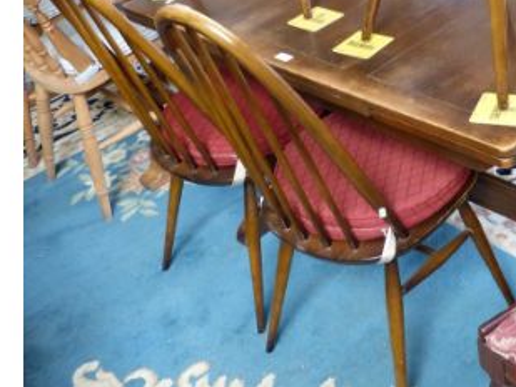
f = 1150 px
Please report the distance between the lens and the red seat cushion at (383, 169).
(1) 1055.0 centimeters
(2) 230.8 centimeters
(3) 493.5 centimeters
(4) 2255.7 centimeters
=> 2
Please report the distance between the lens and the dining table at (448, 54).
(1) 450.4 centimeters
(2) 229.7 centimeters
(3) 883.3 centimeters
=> 2
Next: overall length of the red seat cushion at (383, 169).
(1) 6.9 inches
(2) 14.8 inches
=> 2
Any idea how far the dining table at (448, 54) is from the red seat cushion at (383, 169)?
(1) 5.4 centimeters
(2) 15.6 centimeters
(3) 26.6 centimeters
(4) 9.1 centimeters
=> 3
